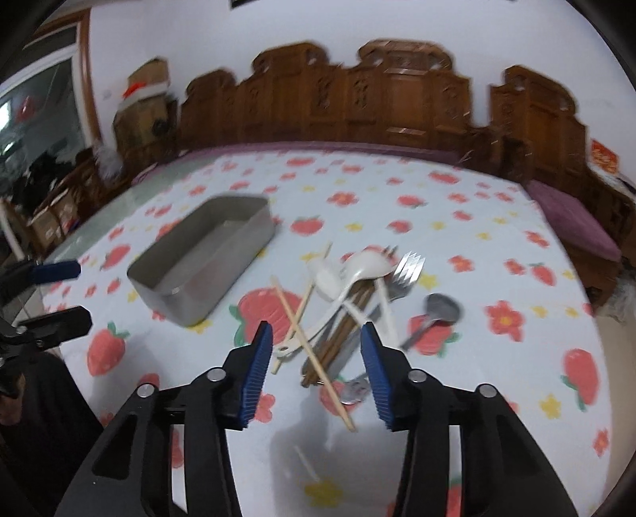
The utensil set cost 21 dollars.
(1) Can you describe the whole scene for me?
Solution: A table with a white cloth printed with strawberries and flowers holds a grey metal tray and a loose pile of utensils, including spoons, a fork and chopsticks. Carved wooden seating with purple cushions runs along the far side of the table. Black gripper jaws with blue tips reach in from the bottom of the view.
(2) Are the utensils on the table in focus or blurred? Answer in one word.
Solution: Focus
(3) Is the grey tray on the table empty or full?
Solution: The grey tray is empty.
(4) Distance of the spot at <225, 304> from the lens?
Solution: 26.5 centimeters
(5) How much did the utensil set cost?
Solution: 21 dollars
